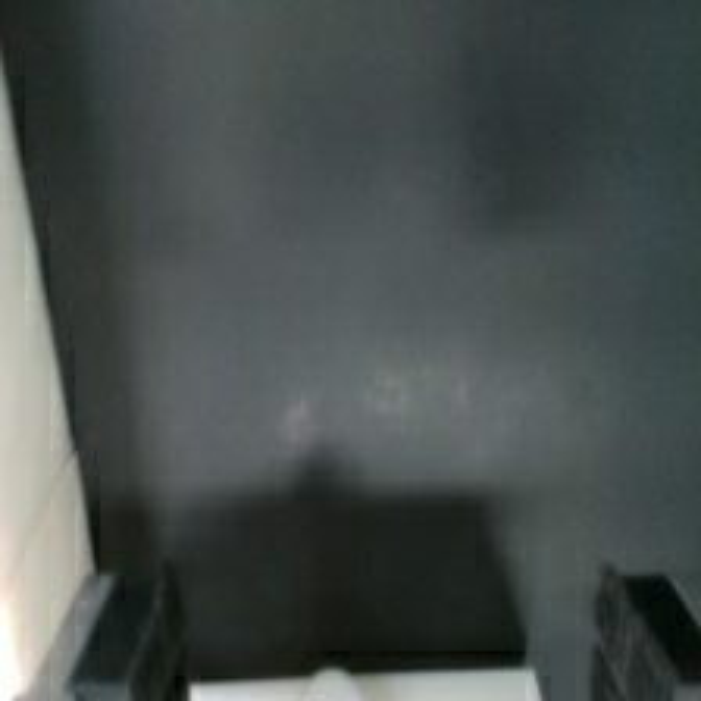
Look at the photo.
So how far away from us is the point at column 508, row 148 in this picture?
4.0 inches
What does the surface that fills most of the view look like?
It is a plain, dark grey surface with a few faint pale smudges.
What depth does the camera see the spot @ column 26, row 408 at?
3.9 inches
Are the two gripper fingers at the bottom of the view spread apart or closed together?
The two fingers are spread apart.
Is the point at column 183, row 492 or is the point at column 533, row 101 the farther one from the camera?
The point at column 183, row 492
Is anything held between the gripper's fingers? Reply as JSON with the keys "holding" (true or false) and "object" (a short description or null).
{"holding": false, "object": null}
